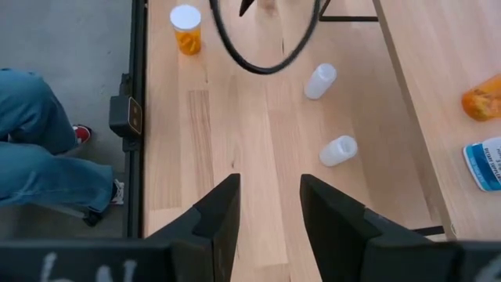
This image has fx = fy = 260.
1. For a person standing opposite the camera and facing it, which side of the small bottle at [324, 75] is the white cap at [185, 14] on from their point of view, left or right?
right
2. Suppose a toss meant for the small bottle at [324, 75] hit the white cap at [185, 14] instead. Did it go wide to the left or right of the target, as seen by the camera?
left
